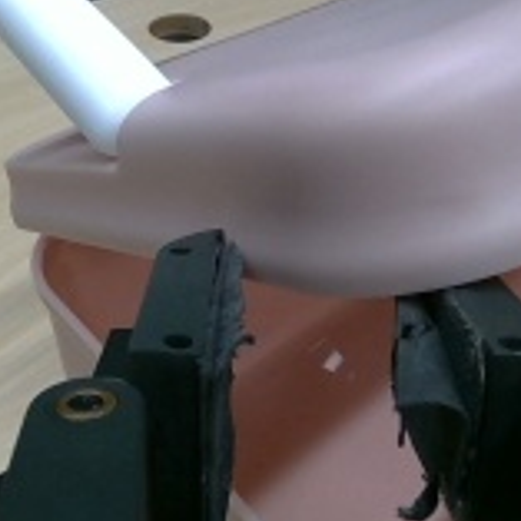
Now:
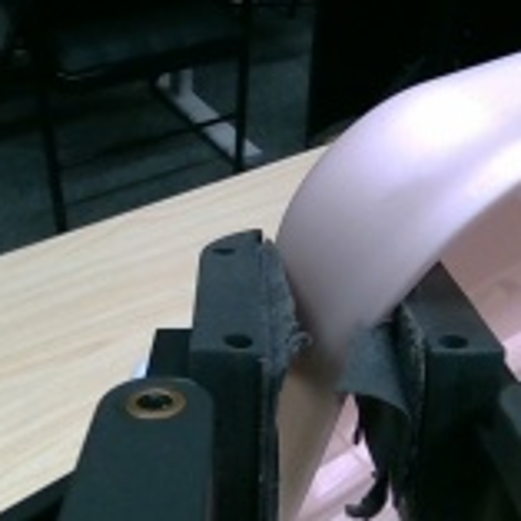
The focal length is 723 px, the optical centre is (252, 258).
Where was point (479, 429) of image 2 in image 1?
on the gripper
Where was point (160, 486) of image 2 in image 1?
on the gripper
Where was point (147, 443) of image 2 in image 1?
on the gripper
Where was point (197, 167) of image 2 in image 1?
hidden
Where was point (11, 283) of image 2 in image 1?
out of view
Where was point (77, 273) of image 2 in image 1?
out of view
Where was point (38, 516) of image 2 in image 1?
on the gripper
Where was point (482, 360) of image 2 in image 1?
on the gripper
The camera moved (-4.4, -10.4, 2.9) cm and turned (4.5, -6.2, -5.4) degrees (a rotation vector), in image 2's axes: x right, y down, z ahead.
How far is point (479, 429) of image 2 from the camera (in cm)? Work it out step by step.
Match in image 1: it moves with the camera, so can't triangulate
Depth by eye ≈ 7.7 cm
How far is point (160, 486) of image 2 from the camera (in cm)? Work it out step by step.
Match in image 1: it moves with the camera, so can't triangulate
Depth by eye ≈ 5.9 cm
